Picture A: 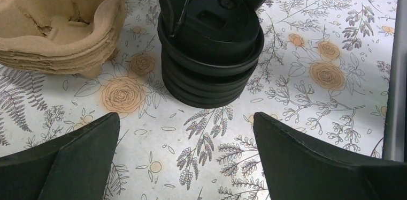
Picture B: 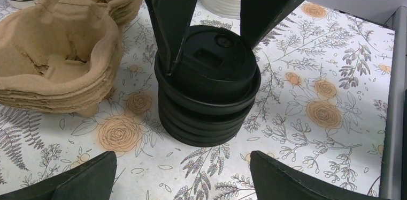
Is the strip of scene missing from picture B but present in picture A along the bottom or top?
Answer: Bottom
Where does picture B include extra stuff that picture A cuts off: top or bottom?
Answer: Top
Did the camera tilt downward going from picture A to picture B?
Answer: No
